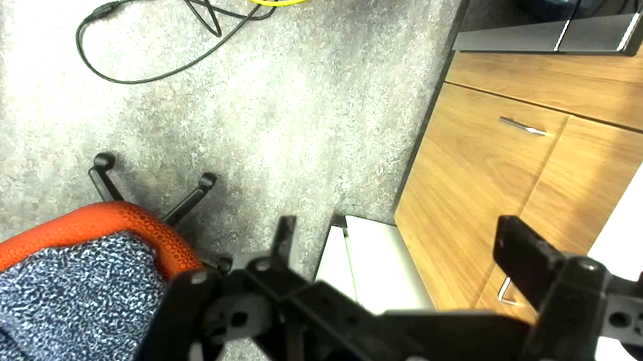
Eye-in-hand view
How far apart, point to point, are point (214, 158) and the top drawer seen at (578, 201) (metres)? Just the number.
1.071
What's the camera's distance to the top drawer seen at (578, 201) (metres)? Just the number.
0.479
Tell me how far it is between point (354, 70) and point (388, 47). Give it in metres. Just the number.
0.125
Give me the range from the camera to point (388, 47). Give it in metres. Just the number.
1.146
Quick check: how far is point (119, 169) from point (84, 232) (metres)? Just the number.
0.562
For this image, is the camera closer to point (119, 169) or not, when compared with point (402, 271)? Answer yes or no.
no
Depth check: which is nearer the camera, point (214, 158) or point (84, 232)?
point (84, 232)
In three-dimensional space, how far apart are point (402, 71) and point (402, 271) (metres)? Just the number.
0.620
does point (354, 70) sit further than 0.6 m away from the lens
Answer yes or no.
yes
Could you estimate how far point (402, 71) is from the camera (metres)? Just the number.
1.168
